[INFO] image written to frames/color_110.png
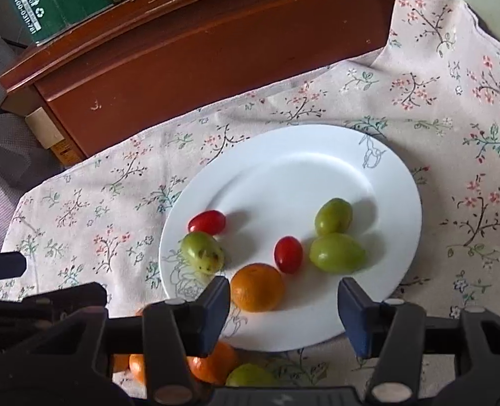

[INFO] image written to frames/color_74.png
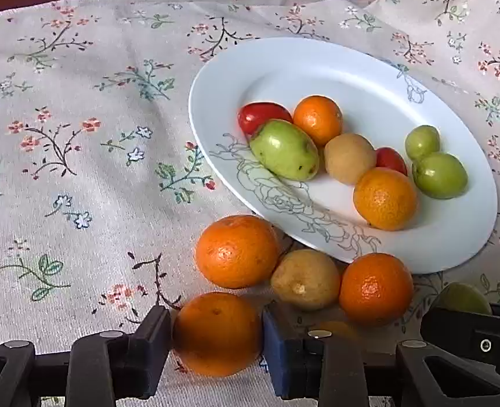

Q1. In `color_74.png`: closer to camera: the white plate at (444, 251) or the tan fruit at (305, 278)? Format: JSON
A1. {"result": "tan fruit"}

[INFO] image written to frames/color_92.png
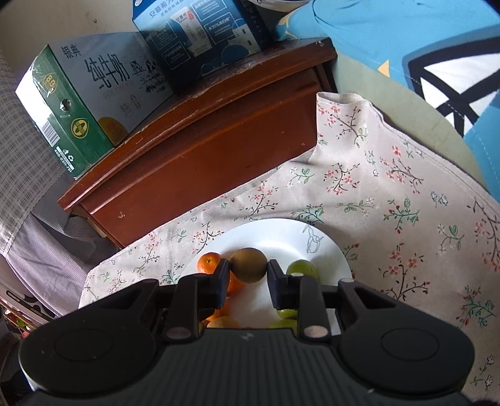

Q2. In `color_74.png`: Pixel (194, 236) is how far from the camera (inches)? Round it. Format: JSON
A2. {"result_in": 8}

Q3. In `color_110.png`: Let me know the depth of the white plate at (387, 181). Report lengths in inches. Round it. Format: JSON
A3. {"result_in": 11}

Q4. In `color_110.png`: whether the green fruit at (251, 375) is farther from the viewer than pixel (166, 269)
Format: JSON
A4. {"result": false}

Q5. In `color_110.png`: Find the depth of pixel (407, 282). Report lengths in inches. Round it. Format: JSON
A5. {"result_in": 9}

